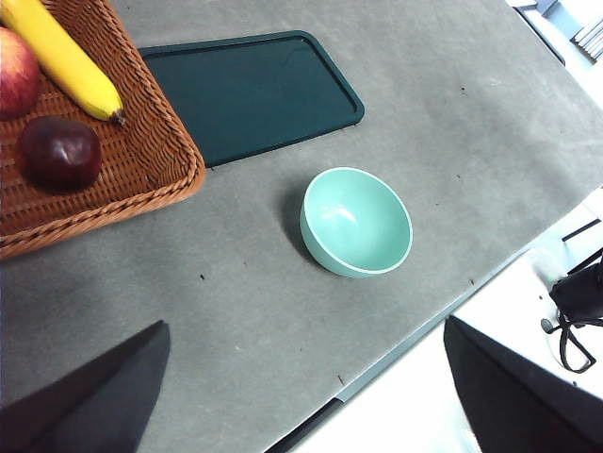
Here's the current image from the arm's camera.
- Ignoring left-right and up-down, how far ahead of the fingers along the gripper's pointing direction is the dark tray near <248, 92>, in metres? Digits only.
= 0.439
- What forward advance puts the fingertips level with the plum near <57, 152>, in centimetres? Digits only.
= 21.7
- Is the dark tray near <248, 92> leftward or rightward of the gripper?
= left
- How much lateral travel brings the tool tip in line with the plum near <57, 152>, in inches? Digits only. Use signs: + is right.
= -7.4
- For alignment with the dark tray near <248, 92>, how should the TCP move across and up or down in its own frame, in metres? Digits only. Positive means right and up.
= [-0.074, 0.042]
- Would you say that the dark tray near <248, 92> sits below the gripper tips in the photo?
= no
